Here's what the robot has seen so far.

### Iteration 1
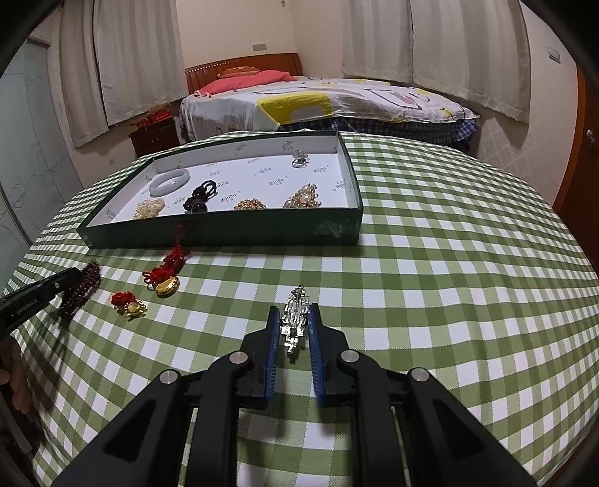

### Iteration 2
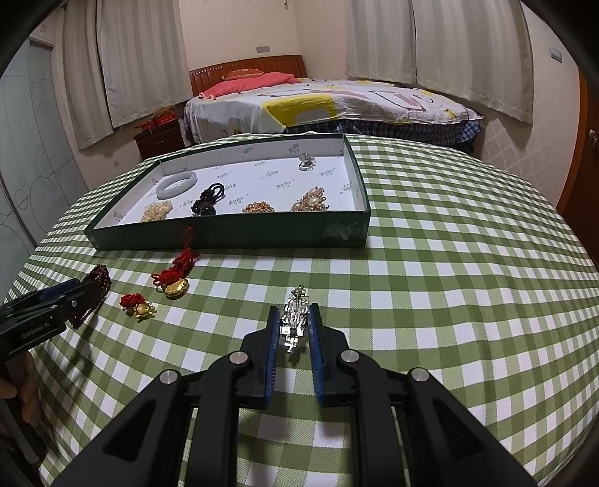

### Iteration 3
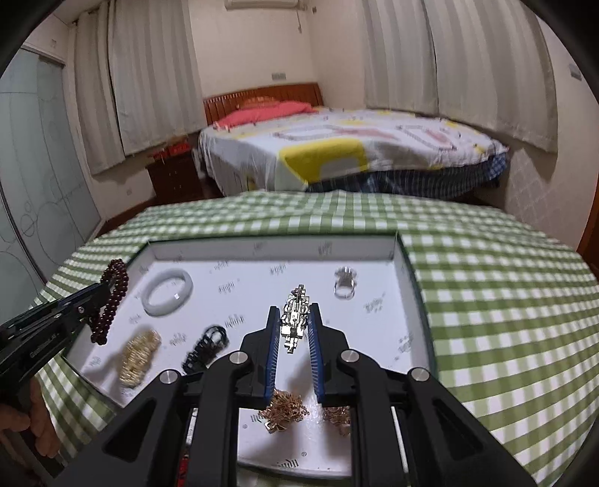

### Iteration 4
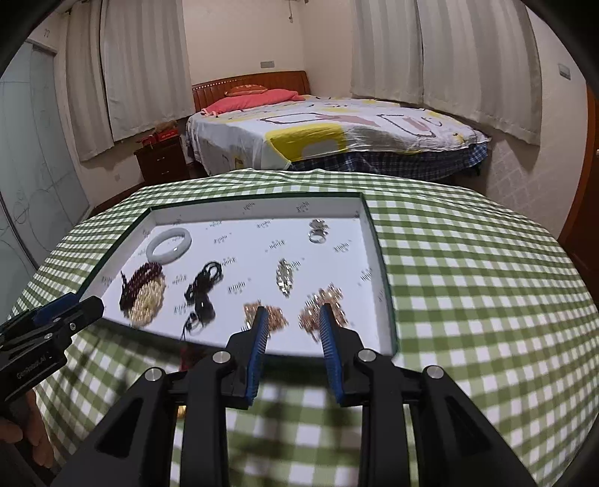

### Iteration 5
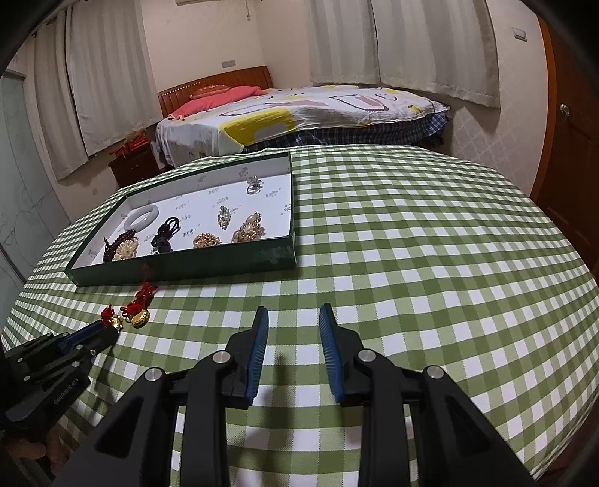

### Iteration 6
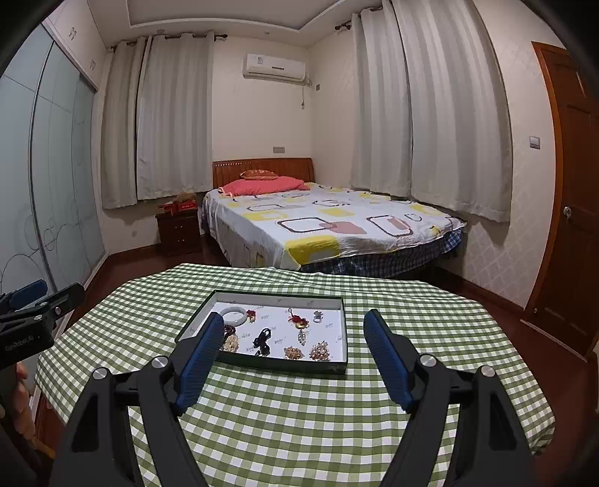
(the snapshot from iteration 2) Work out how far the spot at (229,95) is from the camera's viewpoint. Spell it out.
one thousand four hundred eighty-two millimetres
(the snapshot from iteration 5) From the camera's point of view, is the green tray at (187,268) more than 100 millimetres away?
yes
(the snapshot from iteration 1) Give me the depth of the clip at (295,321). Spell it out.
one hundred twenty-six millimetres
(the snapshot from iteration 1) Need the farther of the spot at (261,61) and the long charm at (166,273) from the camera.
the spot at (261,61)
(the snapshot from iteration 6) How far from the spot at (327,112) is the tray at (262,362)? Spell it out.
three thousand five millimetres
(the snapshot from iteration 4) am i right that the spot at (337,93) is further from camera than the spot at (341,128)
yes
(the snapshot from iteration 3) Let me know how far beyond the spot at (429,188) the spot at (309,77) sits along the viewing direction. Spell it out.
one thousand five hundred ten millimetres
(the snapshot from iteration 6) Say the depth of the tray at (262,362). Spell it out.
three hundred sixty-nine millimetres
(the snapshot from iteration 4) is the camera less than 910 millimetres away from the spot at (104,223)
yes
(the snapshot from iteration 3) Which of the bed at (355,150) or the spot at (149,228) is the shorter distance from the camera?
the spot at (149,228)
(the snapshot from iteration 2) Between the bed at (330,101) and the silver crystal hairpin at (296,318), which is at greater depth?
the bed
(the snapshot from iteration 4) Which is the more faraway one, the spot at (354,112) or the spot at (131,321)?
the spot at (354,112)
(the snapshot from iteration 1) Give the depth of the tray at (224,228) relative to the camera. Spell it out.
one hundred seventy-six millimetres
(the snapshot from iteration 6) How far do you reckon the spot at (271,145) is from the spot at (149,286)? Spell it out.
two thousand six hundred twenty-one millimetres
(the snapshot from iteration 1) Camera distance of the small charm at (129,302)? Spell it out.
one hundred forty-nine millimetres
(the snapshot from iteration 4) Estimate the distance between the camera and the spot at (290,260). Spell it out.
two hundred forty-two millimetres
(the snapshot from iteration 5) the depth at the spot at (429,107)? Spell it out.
nine hundred forty-one millimetres
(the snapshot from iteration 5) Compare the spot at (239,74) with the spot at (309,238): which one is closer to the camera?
the spot at (309,238)
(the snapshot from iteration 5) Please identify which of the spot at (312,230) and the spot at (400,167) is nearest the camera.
the spot at (312,230)
